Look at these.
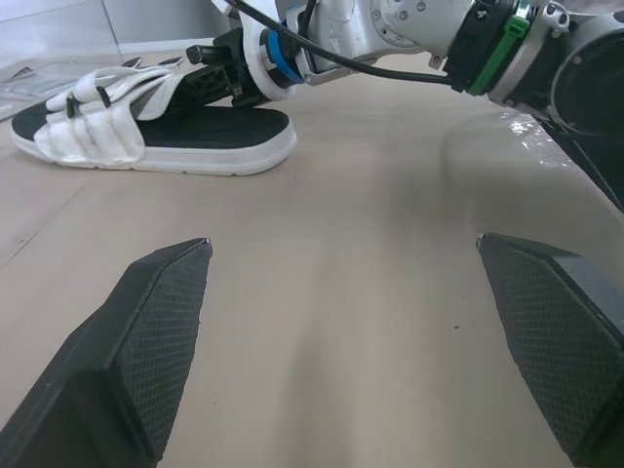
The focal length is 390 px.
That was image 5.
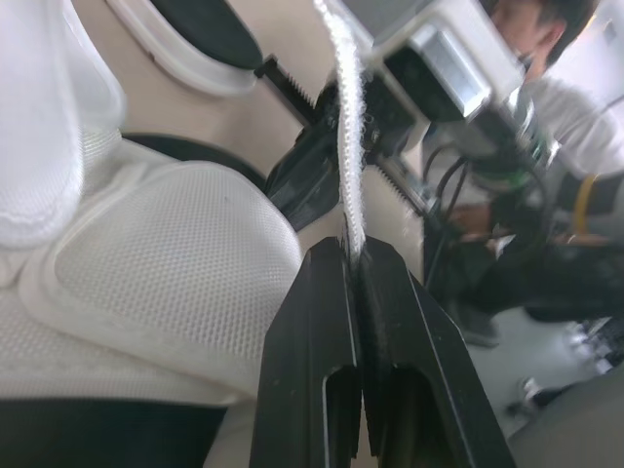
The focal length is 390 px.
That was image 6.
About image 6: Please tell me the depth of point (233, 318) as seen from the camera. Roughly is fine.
Approx. 0.08 m.
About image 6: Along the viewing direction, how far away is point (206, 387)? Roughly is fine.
Approx. 0.08 m.
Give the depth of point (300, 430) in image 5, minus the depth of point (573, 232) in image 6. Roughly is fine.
-0.16 m.
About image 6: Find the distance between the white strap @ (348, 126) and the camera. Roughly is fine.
Approx. 0.08 m.
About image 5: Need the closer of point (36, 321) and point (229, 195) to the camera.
Point (36, 321).
